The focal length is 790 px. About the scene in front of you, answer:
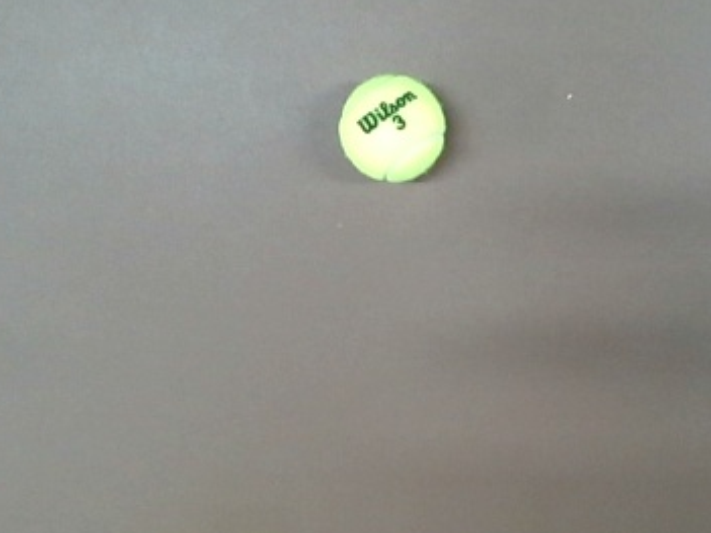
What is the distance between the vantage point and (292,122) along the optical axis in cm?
56.0

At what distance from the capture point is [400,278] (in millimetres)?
570

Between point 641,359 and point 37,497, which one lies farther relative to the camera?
point 37,497

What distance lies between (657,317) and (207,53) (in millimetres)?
368

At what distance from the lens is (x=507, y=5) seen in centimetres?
53.0

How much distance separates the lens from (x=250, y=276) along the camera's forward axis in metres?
0.582

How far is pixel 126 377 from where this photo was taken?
60.7 cm

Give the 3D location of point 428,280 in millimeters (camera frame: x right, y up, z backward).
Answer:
(53, -11, -568)

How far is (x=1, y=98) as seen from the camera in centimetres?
58.1

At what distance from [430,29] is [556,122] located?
0.106 meters

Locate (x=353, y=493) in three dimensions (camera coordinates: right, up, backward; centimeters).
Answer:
(-0.1, -17.6, -60.3)

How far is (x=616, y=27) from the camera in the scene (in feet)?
1.719

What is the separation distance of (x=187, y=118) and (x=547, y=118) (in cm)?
25.1

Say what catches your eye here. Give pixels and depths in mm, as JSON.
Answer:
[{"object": "ball", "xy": [393, 128], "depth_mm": 491}]

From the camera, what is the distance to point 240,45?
21.86 inches

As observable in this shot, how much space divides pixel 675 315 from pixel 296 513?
1.070 feet

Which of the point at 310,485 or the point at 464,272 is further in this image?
the point at 310,485
